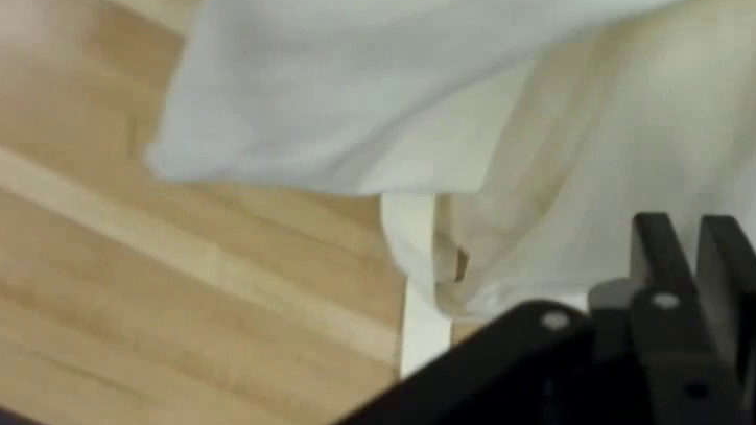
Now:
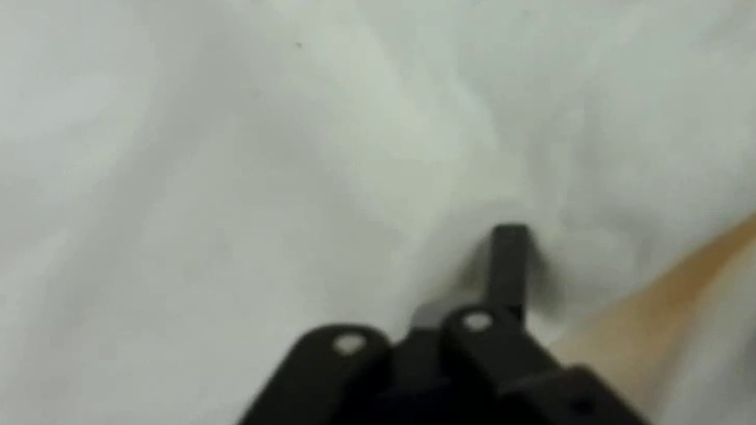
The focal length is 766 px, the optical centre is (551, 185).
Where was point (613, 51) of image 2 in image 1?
out of view
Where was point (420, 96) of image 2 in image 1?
out of view
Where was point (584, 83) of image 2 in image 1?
out of view
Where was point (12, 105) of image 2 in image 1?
out of view
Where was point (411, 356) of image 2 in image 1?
on the gripper
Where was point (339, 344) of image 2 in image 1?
on the gripper
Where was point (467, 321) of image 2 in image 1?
on the gripper
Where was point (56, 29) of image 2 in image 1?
out of view
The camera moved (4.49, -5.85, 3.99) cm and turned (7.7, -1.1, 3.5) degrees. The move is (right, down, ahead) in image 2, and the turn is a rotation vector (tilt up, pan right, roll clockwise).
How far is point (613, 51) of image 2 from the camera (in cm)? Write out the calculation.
Same point in image 1: out of view, so can't triangulate
Depth ≈ 17.9 cm
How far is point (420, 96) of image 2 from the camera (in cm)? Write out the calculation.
Same point in image 1: out of view, so can't triangulate
Depth ≈ 19.6 cm
